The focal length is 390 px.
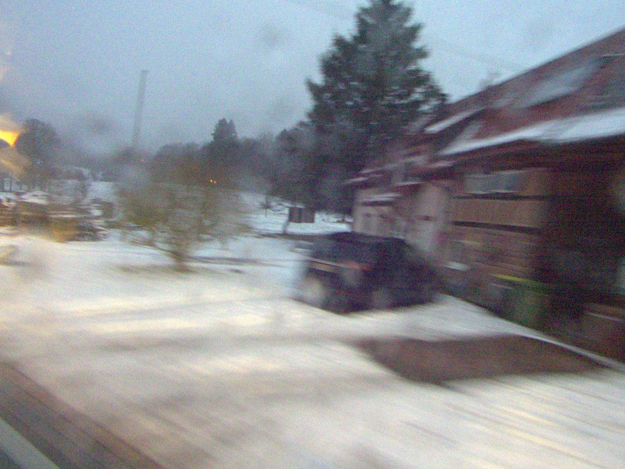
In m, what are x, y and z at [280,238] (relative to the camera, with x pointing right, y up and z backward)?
(-2.21, -0.32, -27.23)

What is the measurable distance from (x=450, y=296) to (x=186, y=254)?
775 centimetres

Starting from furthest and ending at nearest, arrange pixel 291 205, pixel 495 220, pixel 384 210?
1. pixel 291 205
2. pixel 384 210
3. pixel 495 220

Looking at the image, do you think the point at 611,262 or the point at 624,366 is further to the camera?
the point at 611,262

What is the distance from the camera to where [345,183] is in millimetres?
25173

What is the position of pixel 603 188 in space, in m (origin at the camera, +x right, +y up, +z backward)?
(6.44, 0.99, -8.17)

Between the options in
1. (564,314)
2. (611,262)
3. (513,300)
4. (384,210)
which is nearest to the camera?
(611,262)

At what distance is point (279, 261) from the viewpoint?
52.0 feet

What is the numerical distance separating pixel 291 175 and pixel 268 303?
21.8m

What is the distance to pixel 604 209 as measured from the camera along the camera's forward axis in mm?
8077

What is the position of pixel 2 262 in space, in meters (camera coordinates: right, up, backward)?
(-6.77, -0.61, -8.89)

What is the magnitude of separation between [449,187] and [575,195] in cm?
551

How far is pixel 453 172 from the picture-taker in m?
13.3

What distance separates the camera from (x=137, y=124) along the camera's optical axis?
1925 centimetres

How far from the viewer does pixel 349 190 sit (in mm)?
24358

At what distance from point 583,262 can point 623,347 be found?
188 cm

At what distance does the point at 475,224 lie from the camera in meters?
12.2

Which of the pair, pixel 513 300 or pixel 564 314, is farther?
pixel 513 300

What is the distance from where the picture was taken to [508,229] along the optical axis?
1087 centimetres

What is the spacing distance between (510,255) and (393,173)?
885cm

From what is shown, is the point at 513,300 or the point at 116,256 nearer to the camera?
the point at 513,300

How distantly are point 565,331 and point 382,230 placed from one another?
1159 cm

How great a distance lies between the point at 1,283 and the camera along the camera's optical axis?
6.83m
